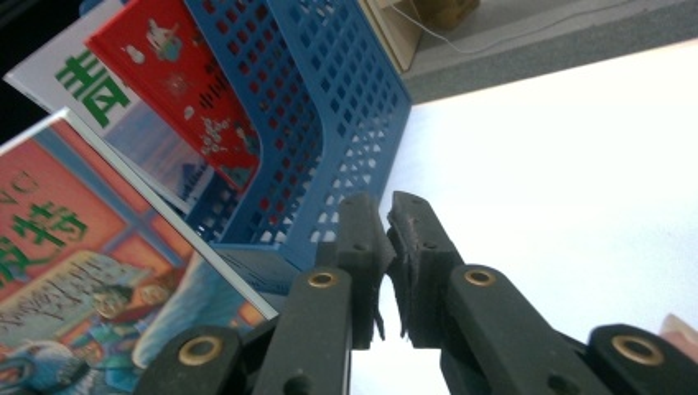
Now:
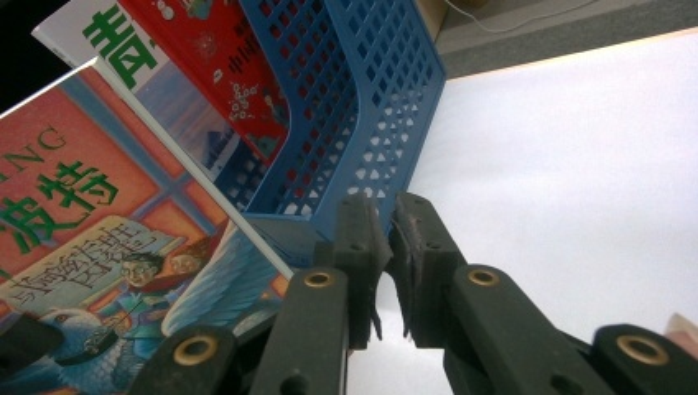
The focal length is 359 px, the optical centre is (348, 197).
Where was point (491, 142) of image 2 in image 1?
[453, 165]
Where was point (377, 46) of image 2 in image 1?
[340, 80]
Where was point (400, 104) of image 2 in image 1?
[366, 131]
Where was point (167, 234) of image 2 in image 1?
[135, 266]
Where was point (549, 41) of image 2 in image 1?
[518, 60]
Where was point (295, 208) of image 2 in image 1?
[269, 235]
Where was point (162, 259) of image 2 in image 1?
[131, 290]
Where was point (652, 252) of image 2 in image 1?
[596, 265]
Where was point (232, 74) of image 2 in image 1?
[204, 110]
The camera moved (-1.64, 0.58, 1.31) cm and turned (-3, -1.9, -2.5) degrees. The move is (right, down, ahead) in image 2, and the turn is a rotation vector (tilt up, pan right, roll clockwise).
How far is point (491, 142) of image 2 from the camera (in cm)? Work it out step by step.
Same point in image 1: (453, 165)
Lens distortion: small
Without the rotation = (453, 165) rotated by (3, 1.9, 2.5) degrees = (468, 150)
Shift in x = 468 − 491 = -23 px
Pixels from centre = 468 − 348 = 120 px
Depth = (focal length × move right − pixels from centre × move ahead) ÷ shift = (359 × (-1.64) − 120 × 1.31) ÷ (-23) = (-588.76 − 157.2) ÷ (-23) = -745.96 ÷ (-23) = 32.4 cm
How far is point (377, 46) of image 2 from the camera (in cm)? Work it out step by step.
Same point in image 1: (340, 80)
Lens distortion: small
Without the rotation = (340, 80) rotated by (3, 1.9, 2.5) degrees = (357, 59)
Shift in x = 357 − 377 = -20 px
Pixels from centre = 357 − 348 = 9 px
Depth = (focal length × move right − pixels from centre × move ahead) ÷ shift = (359 × (-1.64) − 9 × 1.31) ÷ (-20) = (-588.76 − 11.79) ÷ (-20) = -600.55 ÷ (-20) = 30.0 cm
